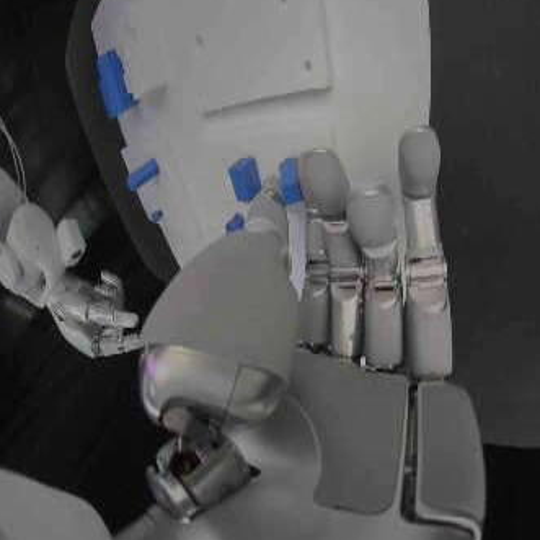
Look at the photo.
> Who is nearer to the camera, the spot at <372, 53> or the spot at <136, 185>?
the spot at <372, 53>
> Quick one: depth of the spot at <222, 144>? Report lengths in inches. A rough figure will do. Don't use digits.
six inches
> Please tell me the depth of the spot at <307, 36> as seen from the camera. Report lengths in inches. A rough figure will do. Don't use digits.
three inches
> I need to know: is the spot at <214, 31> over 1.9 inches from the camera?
yes
